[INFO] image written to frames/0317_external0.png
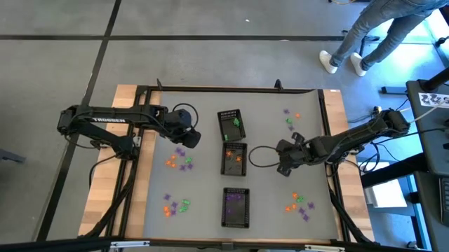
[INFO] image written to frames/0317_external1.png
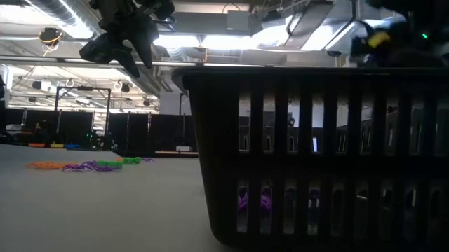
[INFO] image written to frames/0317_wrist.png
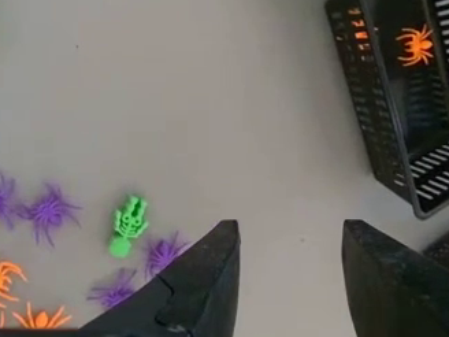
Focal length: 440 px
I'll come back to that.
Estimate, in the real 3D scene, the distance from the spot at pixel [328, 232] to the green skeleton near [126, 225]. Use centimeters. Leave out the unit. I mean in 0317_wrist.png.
14.3

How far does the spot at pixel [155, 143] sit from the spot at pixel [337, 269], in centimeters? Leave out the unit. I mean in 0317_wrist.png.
16.4

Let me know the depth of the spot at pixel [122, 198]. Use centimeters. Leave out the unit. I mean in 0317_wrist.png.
25.4

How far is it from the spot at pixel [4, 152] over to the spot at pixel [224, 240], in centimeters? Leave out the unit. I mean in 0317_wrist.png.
17.7

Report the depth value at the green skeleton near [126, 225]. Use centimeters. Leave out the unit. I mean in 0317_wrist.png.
25.3

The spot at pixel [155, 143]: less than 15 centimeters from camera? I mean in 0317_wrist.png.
No

